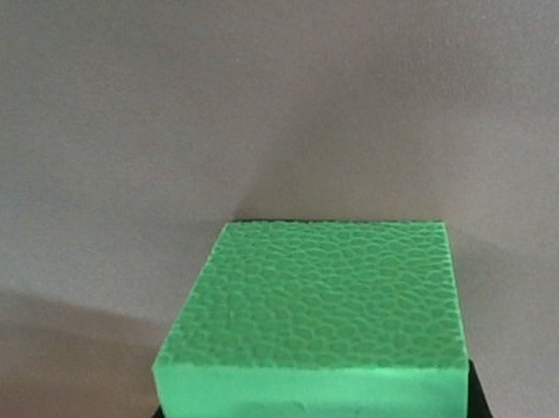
which one closer to camera, pixel (524,61) or pixel (424,229)? Pixel (524,61)
Which sits further from the lens, pixel (53,259) or pixel (343,353)? Pixel (53,259)
Give the depth of pixel (11,367) relative to the camera. No need to be exact. 22 cm
How far does the camera sit from pixel (504,213)? No need to be exact. 16 cm
distance from camera to pixel (535,399)? No need to be exact. 18 cm
What is the direct line distance between pixel (53,259) and pixel (343,353)? No need to be exact. 11 cm
